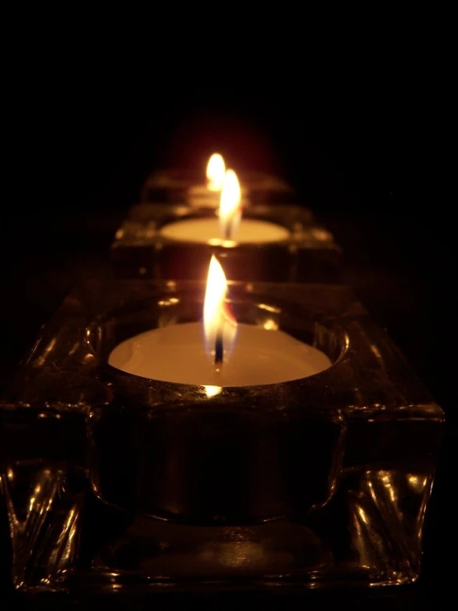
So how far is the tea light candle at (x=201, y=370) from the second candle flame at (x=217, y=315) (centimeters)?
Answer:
Approx. 1.1cm.
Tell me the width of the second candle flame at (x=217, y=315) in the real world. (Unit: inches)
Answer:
Approx. 0.2in.
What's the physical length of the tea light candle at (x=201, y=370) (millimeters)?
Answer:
Approx. 42mm.
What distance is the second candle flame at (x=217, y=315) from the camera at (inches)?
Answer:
Approx. 6.9in.
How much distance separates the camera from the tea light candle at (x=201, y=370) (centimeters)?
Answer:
Approx. 17.8cm.
